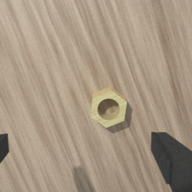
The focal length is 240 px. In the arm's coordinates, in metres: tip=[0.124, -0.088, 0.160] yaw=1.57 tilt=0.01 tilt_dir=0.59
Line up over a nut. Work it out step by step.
Nut: at (113, 116)
Where the gripper would land: (85, 100)
Error right in the image ~ 0.022 m
Error up in the image ~ -0.011 m
Image right, in the arm's axes = (cos(yaw), sin(yaw)) = (cos(1.57), sin(1.57)) = (0.001, 1.000)
Image up, in the arm's axes = (-sin(yaw), cos(yaw)) = (-1.000, 0.001)
Move = error right * image right + error up * image up = 0.022 * (0.001, 1.000) + (-0.011) * (-1.000, 0.001) = (0.011, 0.022) m
Goal = tip + move = (0.124, -0.088) + (0.011, 0.022) = (0.135, -0.066) m
Length of the move = sqrt(0.011**2 + 0.022**2) = 0.025 m
Already lined up (within 0.02 m)? 0.025 >= 0.02, so no
